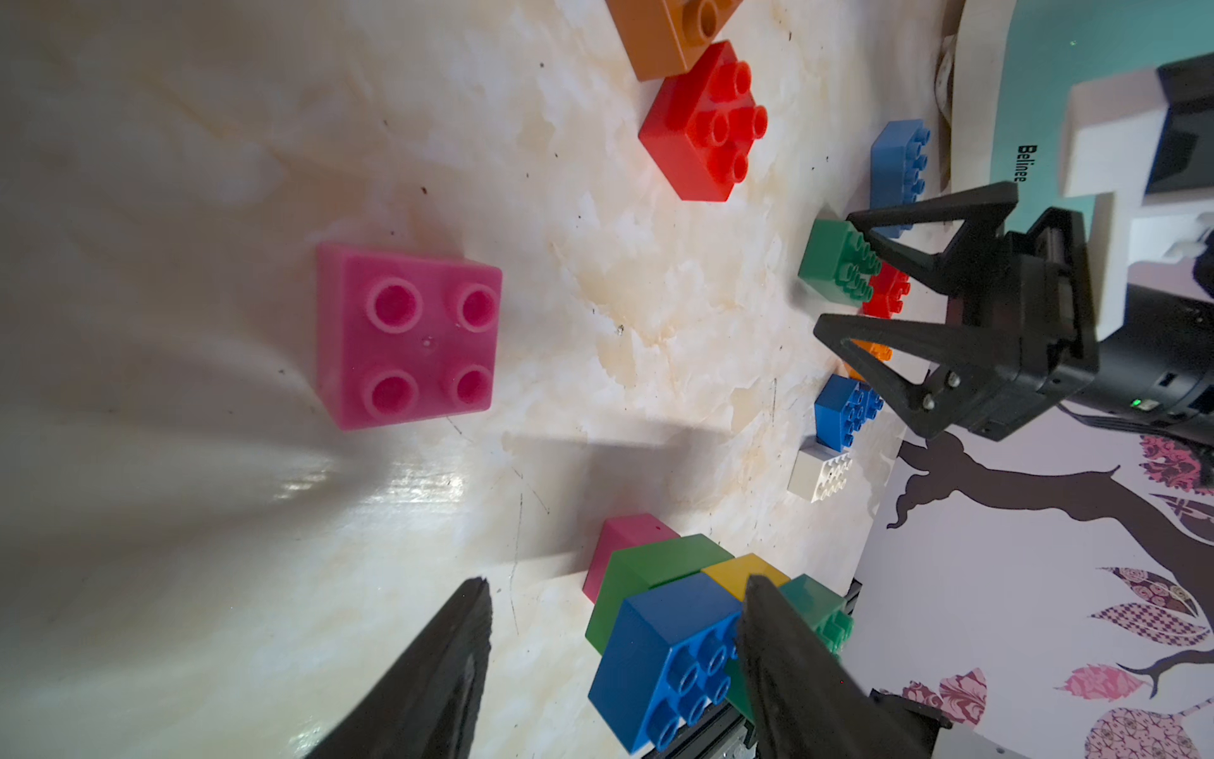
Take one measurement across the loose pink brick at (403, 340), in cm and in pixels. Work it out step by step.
Real size ≈ 2.9 cm
Opposite edges: (397, 424), (410, 256)
Size in pixels = sqrt((410 - 397)^2 + (424 - 256)^2) = 169 px
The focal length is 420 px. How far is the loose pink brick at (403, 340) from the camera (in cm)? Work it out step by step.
Depth = focal length * real size / size in pixels = 420 * 2.9 / 169 = 7.2 cm
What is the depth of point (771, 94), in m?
0.176
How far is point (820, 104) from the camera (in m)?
0.206
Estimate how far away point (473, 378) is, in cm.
9.2
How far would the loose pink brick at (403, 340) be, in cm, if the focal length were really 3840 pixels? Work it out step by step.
Depth = focal length * real size / size in pixels = 3840 * 2.9 / 169 = 65.9 cm
